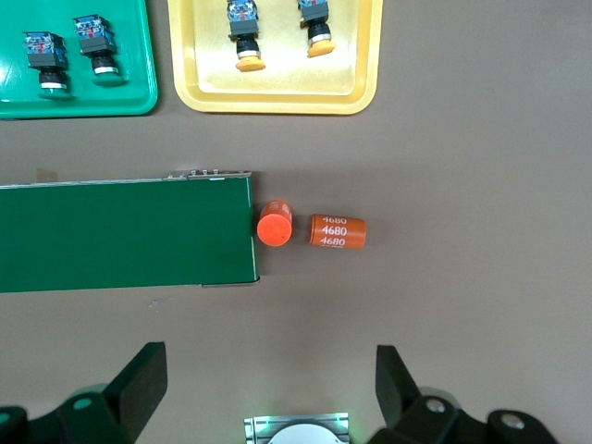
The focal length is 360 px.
[request] How far does the camera sit from the spot at pixel (x=542, y=245), in inches?
[reply] About 22.8 inches
[request] Looking at this photo, what's the depth of the spot at pixel (x=452, y=178), in inches?
[reply] About 21.3 inches
[request] Work out how far the spot at pixel (x=120, y=377) is from the camera's viewpoint. Report lengths in inches.
[reply] About 4.7 inches
